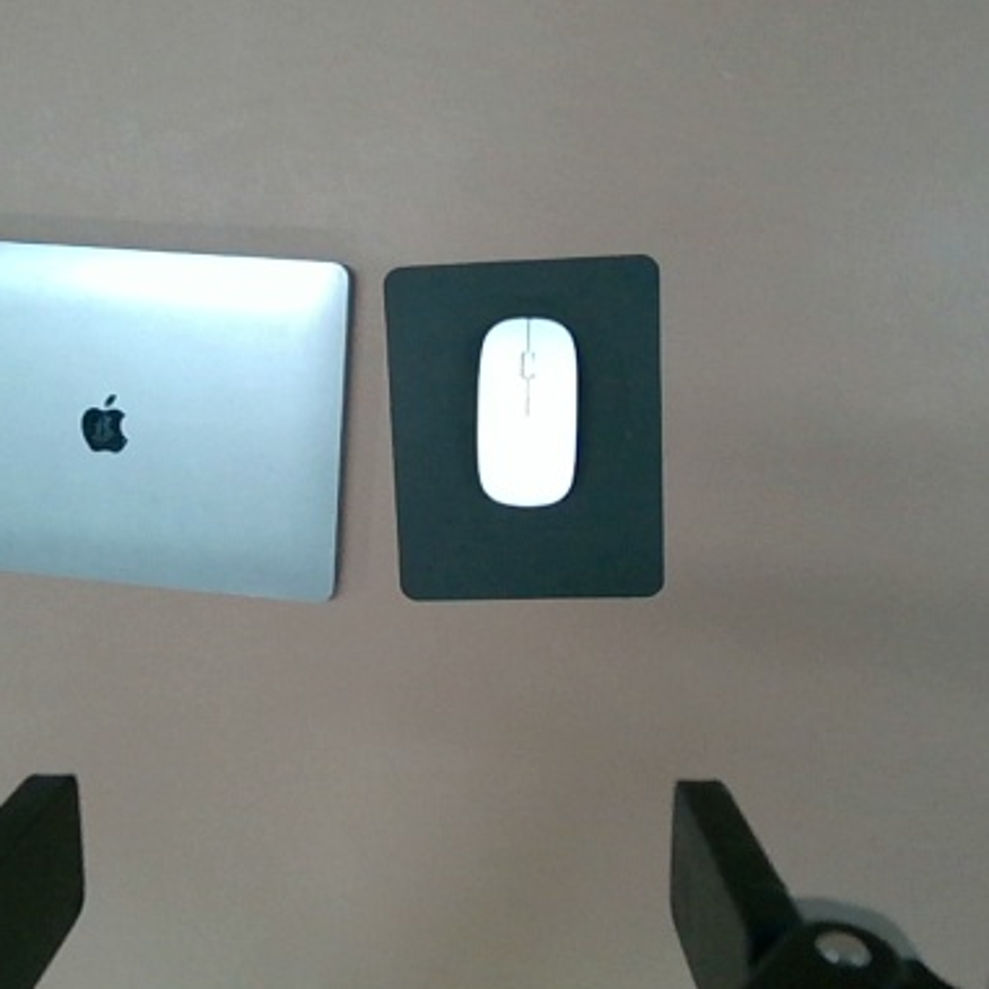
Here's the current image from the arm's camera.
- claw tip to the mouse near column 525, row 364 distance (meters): 0.447
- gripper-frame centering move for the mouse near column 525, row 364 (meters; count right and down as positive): [0.060, -0.076]
